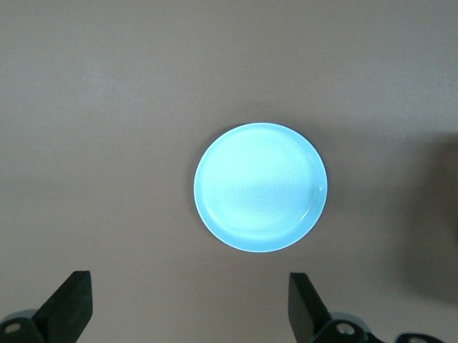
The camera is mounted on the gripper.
breadth of the blue plate - 7 inches
